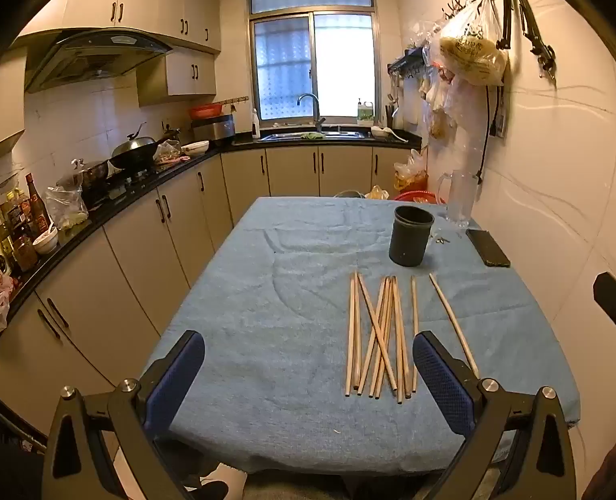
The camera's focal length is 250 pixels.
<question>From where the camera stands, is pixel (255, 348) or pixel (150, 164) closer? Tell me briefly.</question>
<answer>Pixel (255, 348) is nearer the lens.</answer>
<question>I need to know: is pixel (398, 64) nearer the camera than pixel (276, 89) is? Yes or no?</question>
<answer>Yes.</answer>
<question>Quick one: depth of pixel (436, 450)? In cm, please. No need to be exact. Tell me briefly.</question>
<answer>That's 17 cm.</answer>
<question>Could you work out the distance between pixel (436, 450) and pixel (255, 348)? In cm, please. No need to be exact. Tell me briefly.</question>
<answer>That's roughly 27 cm.</answer>
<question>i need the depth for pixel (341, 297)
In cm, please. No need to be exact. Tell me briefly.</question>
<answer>I'd say 40 cm.</answer>
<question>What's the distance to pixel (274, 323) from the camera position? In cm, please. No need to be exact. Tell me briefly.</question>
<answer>About 36 cm.</answer>
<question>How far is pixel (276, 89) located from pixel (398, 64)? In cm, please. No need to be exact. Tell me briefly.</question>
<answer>Roughly 114 cm.</answer>
